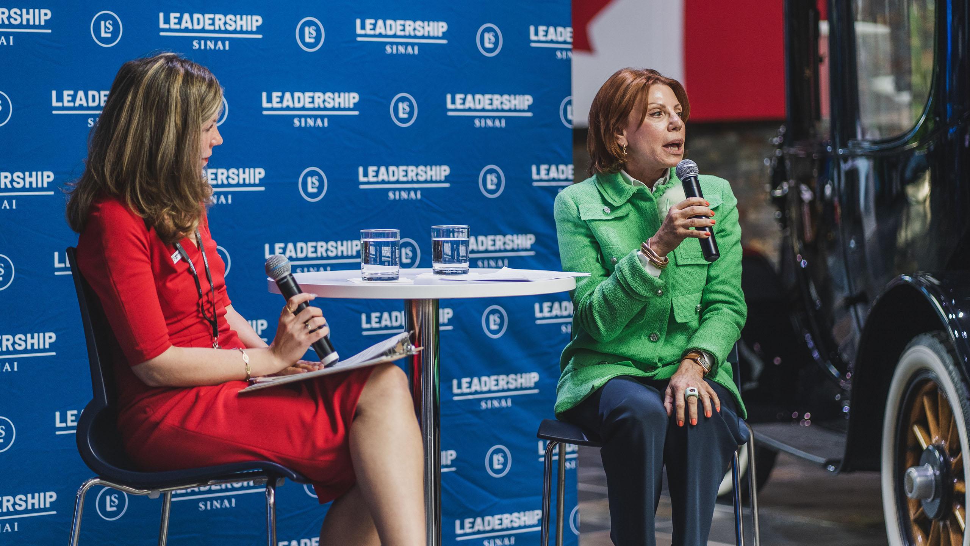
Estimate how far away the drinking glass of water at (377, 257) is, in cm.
425.8
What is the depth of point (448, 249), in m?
4.35
